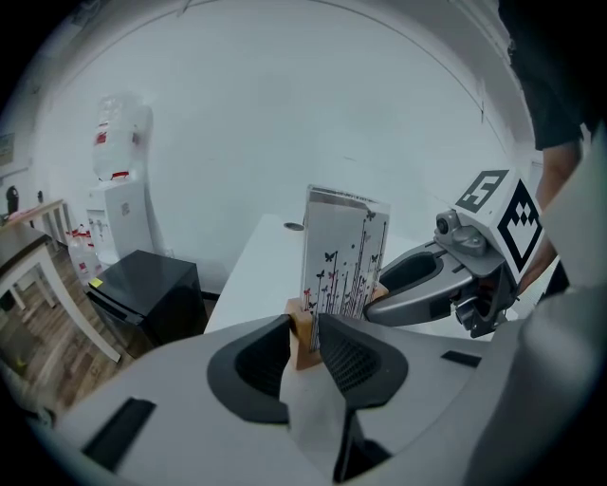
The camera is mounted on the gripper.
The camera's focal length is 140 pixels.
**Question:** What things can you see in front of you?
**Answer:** I can see a white panel with a butterfly and stem pattern, a wooden block, another gripper with marker patterns, a black box-shaped cabinet, a water dispenser, tables and part of a person.

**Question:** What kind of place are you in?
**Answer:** I'm in a room with plain white walls and a wood-look floor, like an office or workspace.

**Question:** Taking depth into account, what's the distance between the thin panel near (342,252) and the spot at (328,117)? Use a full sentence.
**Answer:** A straight line from the thin panel near (342,252) to the spot at (328,117) would be 769 mm long.

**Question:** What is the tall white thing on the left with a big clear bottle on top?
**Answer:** A water dispenser

